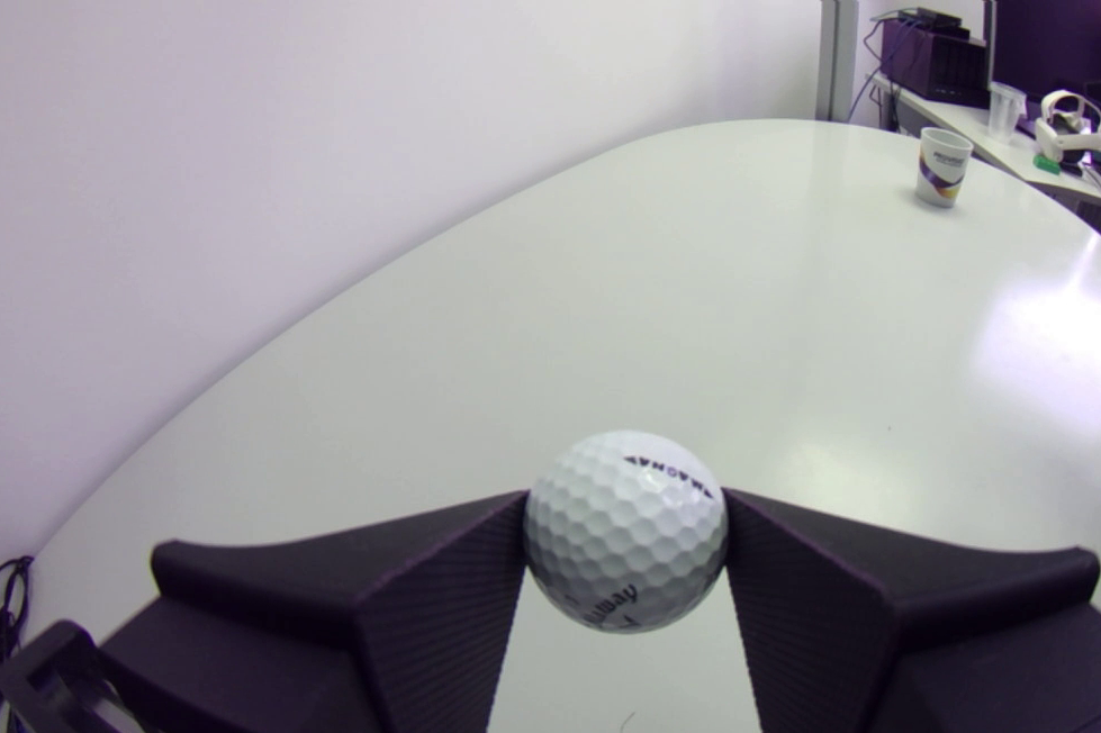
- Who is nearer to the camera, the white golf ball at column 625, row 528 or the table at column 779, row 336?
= white golf ball
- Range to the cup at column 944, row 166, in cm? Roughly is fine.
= 57
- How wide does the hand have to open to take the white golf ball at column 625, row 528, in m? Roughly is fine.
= 0.05
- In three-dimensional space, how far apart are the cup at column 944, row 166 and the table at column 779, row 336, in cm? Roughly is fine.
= 42
